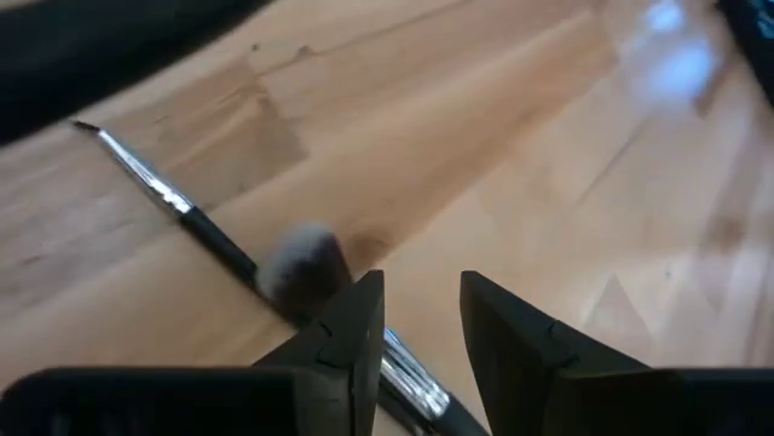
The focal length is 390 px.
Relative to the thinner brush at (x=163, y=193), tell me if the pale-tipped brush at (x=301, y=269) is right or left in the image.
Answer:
Right
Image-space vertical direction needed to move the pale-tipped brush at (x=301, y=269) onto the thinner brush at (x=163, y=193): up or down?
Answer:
Up
